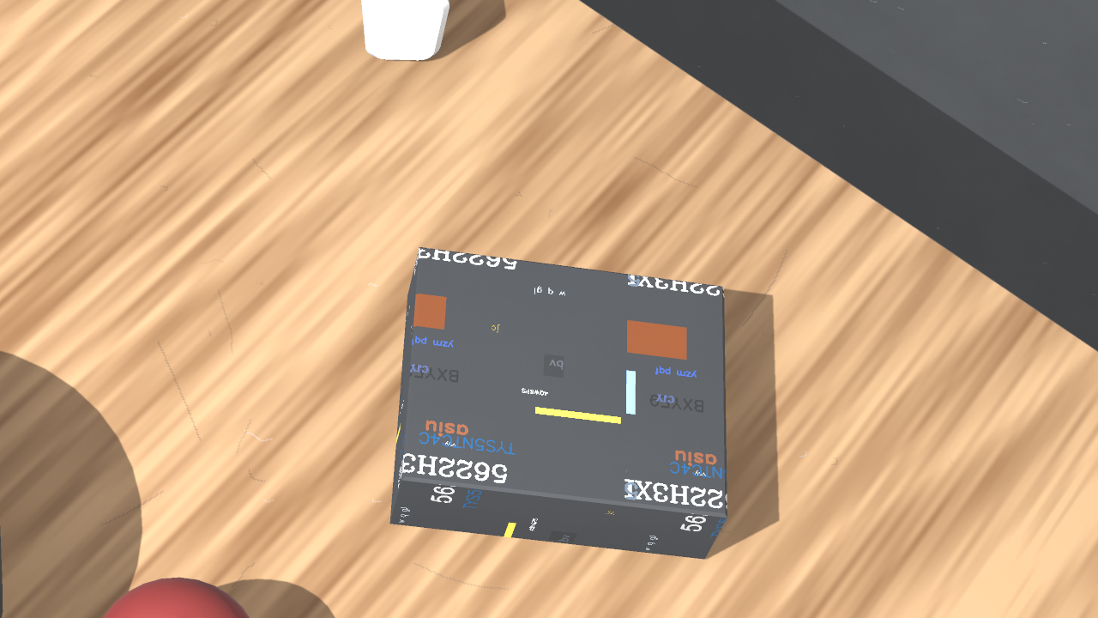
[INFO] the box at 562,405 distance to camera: 61.7 centimetres.
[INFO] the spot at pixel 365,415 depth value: 63.5 centimetres.
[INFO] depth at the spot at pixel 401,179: 68.1 centimetres.
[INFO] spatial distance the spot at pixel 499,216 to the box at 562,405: 8.5 centimetres.
